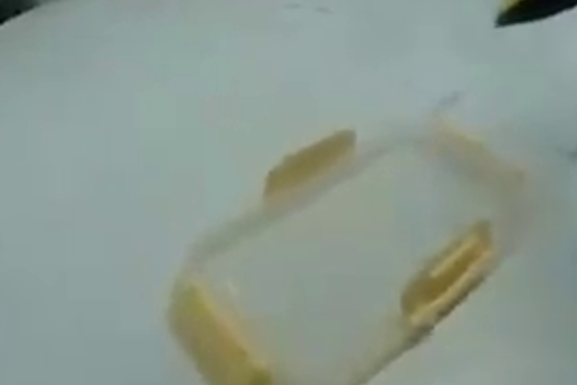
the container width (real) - 0.110 m
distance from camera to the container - 0.231 m
